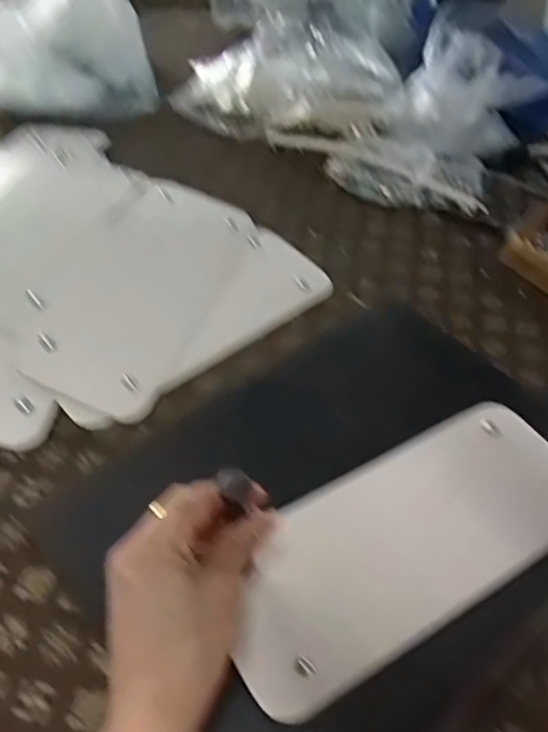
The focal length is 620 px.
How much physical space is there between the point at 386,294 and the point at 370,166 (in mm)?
230

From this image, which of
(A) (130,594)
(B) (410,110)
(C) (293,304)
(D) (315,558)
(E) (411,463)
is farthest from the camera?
(B) (410,110)

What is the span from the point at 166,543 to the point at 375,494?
0.629 feet

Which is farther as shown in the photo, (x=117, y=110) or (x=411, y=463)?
(x=117, y=110)

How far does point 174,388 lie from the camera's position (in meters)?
0.55

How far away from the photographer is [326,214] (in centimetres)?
72.2

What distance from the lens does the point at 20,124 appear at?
0.82 metres

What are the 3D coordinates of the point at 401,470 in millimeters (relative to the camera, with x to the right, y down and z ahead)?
(101, 82, 488)

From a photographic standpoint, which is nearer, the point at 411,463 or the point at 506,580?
the point at 506,580

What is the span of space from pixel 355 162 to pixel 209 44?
0.56m

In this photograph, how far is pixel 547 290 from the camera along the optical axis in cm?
63.2

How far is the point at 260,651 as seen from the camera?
0.39 metres

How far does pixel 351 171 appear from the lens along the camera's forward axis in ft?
2.47

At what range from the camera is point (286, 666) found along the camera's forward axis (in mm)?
384

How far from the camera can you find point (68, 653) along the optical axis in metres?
0.40

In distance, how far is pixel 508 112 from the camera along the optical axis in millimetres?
819

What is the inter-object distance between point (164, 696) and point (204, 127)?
0.72m

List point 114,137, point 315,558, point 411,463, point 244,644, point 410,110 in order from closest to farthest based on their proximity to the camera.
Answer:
point 244,644
point 315,558
point 411,463
point 410,110
point 114,137

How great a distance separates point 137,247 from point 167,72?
742mm

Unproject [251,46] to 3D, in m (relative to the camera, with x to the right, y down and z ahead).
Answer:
(-0.030, -0.432, 0.838)

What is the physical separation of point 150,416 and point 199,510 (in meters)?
0.18

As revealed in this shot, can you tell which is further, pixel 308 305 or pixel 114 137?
pixel 114 137

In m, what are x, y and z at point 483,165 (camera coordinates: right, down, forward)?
(0.269, -0.257, 0.787)
